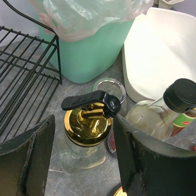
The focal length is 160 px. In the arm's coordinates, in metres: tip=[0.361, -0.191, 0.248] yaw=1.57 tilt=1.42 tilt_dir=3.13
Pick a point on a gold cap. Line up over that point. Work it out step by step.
Gold cap: pixel (87, 126)
Going straight down, the gripper lands at: (77, 163)
Error right in the image ≈ 0.001 m
Error up in the image ≈ -0.021 m (measured in the arm's xy plane; from this camera angle, the point appears above the landing spot)
Image right, in the arm's axes = (cos(yaw), sin(yaw)) = (cos(1.57), sin(1.57)) = (0.001, 1.000)
Image up, in the arm's axes = (-sin(yaw), cos(yaw)) = (-1.000, 0.001)
Move = error right * image right + error up * image up = 0.001 * (0.001, 1.000) + (-0.021) * (-1.000, 0.001) = (0.021, 0.001) m
Goal = tip + move = (0.361, -0.191) + (0.021, 0.001) = (0.382, -0.190) m
Length of the move = sqrt(0.021^2 + 0.001^2) = 0.021 m
Lined up before the move (within 0.02 m)? 0.021 >= 0.02, so no
